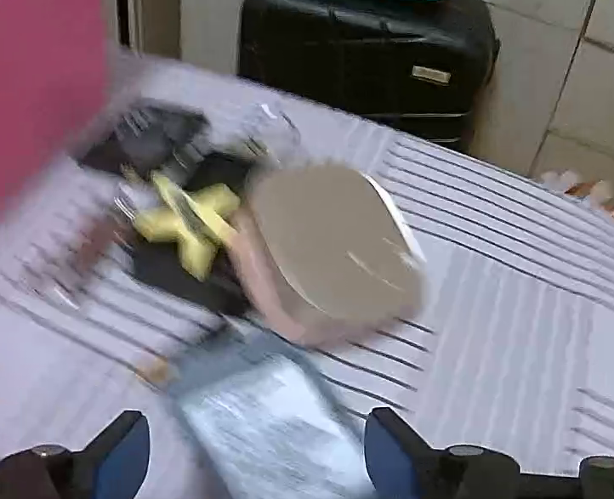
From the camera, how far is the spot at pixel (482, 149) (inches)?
about 44.3 in
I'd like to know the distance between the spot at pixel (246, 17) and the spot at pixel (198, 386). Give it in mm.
about 718 mm
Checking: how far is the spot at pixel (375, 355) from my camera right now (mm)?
about 263 mm
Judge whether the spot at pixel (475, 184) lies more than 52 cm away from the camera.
no
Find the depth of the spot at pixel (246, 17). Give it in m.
about 0.846 m
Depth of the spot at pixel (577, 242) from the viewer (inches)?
about 13.2 in
